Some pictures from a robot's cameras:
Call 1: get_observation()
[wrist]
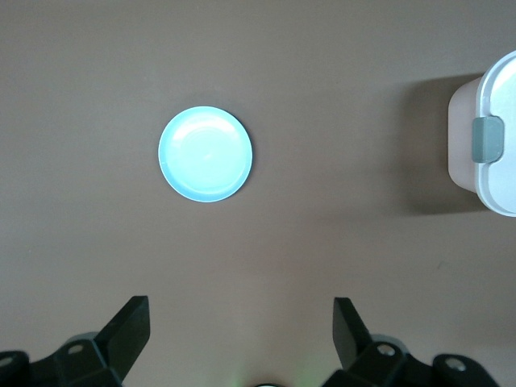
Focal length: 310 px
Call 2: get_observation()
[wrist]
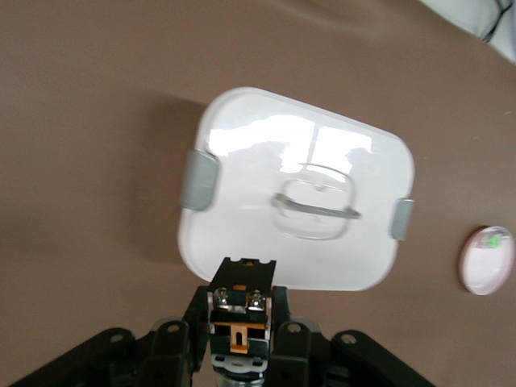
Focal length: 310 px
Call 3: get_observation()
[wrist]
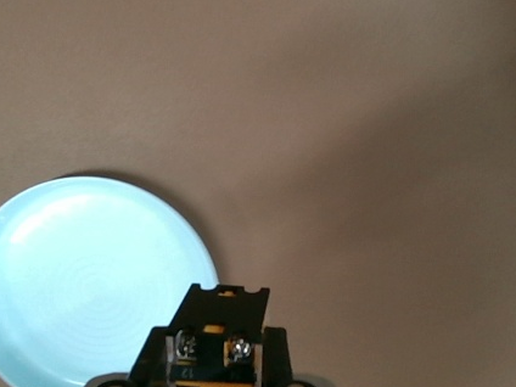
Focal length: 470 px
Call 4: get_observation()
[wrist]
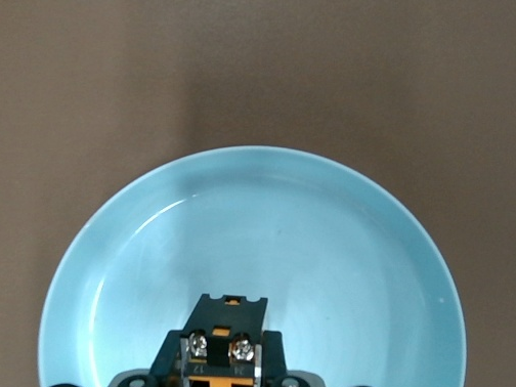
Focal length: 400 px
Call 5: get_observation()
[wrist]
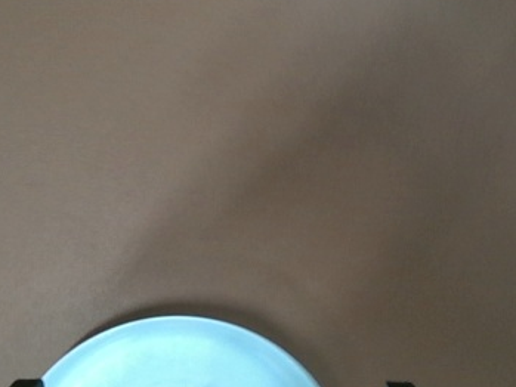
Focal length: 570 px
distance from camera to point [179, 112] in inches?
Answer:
12.6
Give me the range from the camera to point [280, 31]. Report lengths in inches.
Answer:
12.7
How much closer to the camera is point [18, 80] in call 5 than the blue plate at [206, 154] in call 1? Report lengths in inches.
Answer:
12.2
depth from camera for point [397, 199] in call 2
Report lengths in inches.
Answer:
18.1
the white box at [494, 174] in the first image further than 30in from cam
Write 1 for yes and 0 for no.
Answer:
0
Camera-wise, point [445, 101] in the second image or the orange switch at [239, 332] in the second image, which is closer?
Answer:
orange switch at [239, 332] in the second image
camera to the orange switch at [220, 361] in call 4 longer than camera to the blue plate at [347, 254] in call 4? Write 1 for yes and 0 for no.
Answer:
0
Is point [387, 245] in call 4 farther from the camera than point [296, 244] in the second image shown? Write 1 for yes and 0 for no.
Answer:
0
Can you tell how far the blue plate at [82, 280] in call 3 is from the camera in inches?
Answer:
14.0
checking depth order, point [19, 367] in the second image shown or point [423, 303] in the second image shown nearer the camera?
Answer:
point [19, 367] in the second image shown
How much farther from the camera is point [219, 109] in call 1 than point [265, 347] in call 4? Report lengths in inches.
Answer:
17.6
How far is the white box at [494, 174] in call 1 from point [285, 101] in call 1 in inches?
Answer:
14.1
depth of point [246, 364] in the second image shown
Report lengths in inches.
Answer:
5.3
